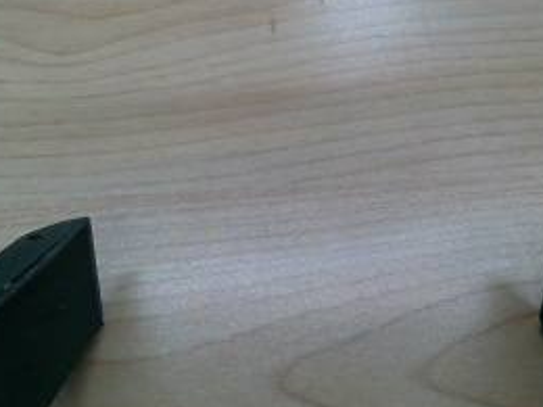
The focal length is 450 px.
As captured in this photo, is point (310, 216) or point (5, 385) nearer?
point (5, 385)

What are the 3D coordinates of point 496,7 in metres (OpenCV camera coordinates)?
(0.070, -0.061, 0.140)

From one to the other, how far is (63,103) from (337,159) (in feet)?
0.26

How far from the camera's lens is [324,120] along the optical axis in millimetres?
124

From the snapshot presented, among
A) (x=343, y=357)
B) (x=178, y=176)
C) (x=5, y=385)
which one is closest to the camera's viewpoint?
(x=5, y=385)

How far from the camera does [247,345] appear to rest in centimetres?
9.8

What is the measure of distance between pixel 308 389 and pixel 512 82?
10.1 cm

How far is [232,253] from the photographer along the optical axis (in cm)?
10.8

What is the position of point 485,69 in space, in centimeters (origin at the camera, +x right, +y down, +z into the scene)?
(6.2, -3.8, 12.9)

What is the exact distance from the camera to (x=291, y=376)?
0.312 ft

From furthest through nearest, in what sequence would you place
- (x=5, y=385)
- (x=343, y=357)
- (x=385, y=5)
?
(x=385, y=5), (x=343, y=357), (x=5, y=385)

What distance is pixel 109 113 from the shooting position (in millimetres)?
127

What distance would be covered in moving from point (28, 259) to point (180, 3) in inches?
4.14

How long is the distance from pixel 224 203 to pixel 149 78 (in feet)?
0.15

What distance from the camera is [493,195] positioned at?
0.11 meters

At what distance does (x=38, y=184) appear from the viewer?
0.12m

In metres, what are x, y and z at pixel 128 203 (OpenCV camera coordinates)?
(-0.036, 0.000, 0.115)

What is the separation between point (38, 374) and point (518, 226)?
0.10 metres

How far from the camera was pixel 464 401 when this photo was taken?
0.09 m

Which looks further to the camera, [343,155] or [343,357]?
[343,155]

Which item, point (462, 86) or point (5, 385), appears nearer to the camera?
point (5, 385)

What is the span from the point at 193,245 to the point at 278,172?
2.9cm

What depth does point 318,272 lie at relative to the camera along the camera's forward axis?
0.345 feet
